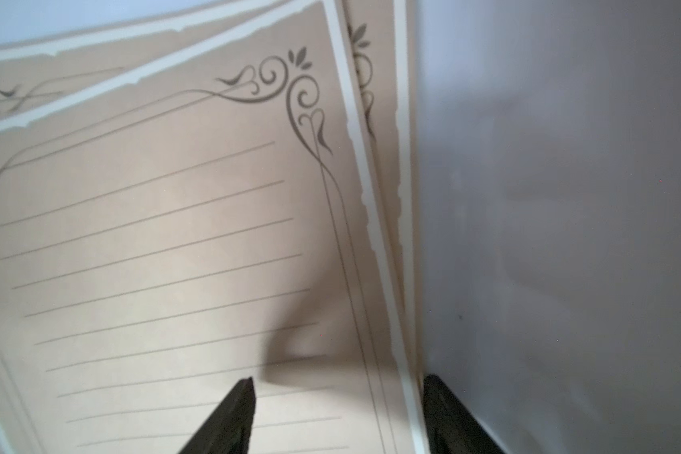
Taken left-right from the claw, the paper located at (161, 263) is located 0.064 m left.
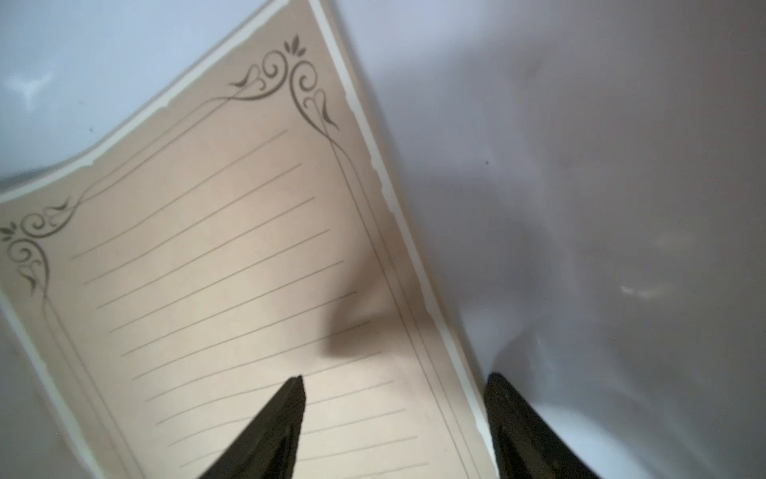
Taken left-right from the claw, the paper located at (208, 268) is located 0.075 m left.
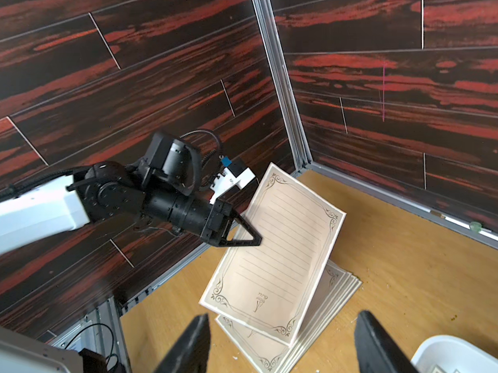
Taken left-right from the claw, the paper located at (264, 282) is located 0.022 m left.
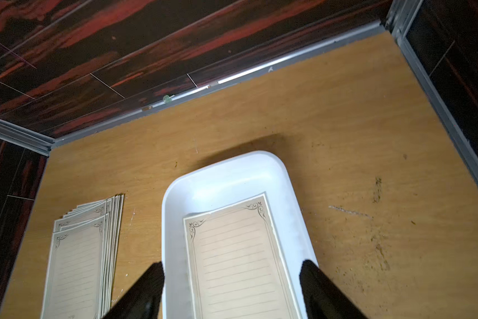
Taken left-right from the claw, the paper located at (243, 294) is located 0.027 m right.
